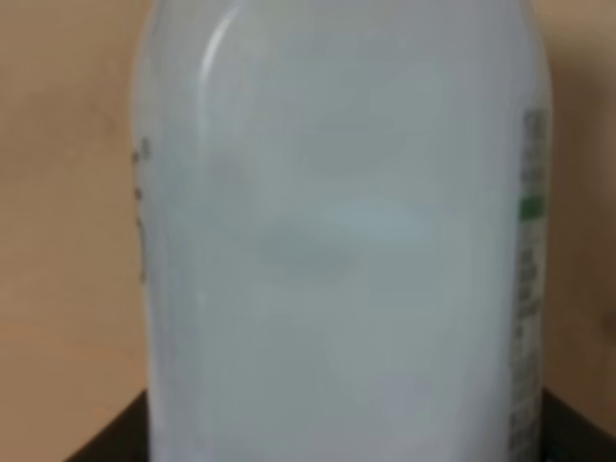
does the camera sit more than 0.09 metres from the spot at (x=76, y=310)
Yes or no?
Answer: yes
